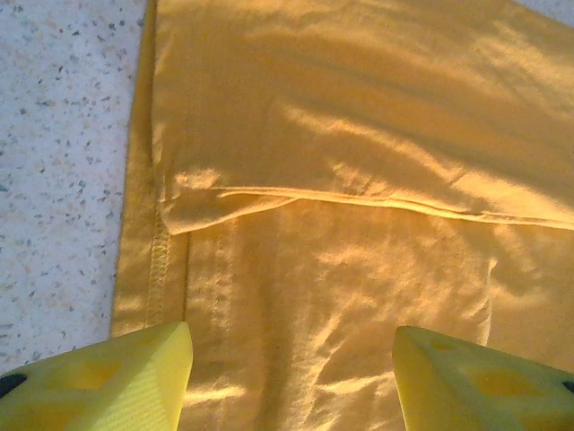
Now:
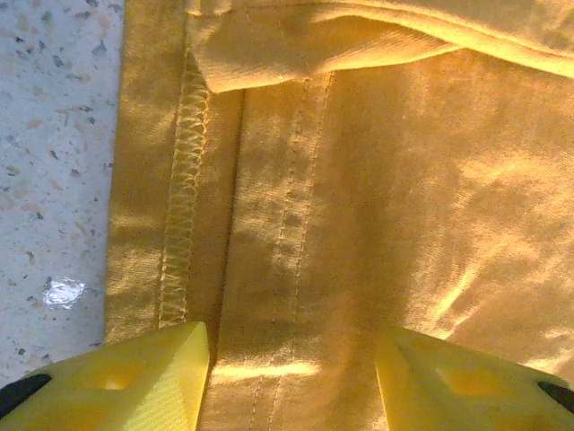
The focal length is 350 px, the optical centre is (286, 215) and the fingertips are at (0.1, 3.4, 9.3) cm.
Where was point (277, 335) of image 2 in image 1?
[217, 370]
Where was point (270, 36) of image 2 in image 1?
[200, 205]
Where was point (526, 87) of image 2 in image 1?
[348, 210]
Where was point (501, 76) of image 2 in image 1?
[333, 207]
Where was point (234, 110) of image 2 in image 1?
[184, 240]
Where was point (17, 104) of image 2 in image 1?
[64, 247]
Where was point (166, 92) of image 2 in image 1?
[146, 233]
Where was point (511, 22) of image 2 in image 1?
[324, 186]
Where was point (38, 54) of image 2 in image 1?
[77, 220]
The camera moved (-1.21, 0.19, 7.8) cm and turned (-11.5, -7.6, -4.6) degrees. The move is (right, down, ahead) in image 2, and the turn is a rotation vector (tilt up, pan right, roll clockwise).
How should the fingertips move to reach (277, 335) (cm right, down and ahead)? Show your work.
Same point in image 1: (217, 370)
Lens distortion: small
Without the rotation = (217, 370) rotated by (11.5, 7.6, 4.6) degrees = (259, 286)
Shift in y = 286 - 335 = -49 px
Pixels from centre = 286 - 215 = 71 px
Depth = (focal length × move down - pixels from centre × move ahead) / shift = (350 × 0.19 - 71 × 7.8) / (-49) = (66.5 - 553.8) / (-49) = -487.3 / (-49) = 9.9 cm
Right of the camera = (x - centre x) × depth / focal length = (277 - 286) × 9.9 / 350 = -0.3 cm
Down from the camera = (y - centre y) × depth / focal length = (335 - 215) × 9.9 / 350 = 3.4 cm
From the fingertips = (right, down, depth) - fingertips = (-0.3, 3.4, 9.9) - (0.1, 3.4, 9.3) = (-0.4, 0.0, 0.6) cm
Would the fingertips close on that exact spot? maybe
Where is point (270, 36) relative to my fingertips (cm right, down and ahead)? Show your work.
Same point in image 1: (200, 205)
Lens distortion: small
Without the rotation = (200, 205) rotated by (11.5, 7.6, 4.6) degrees = (250, 129)
Shift in y = 129 - 36 = 93 px
Pixels from centre = 129 - 215 = -86 px
Depth = (focal length × move down - pixels from centre × move ahead) / shift = (350 × 0.19 - (-86) × 7.8) / 93 = (66.5 - (-670.8)) / 93 = 737.3 / 93 = 7.9 cm
Right of the camera = (x - centre x) × depth / focal length = (270 - 286) × 7.9 / 350 = -0.4 cm
Down from the camera = (y - centre y) × depth / focal length = (36 - 215) × 7.9 / 350 = -4.0 cm
From the fingertips = (right, down, depth) - fingertips = (-0.4, -4.0, 7.9) - (0.1, 3.4, 9.3) = (-0.5, -7.4, -1.4) cm
Would the fingertips close on that exact spot? no
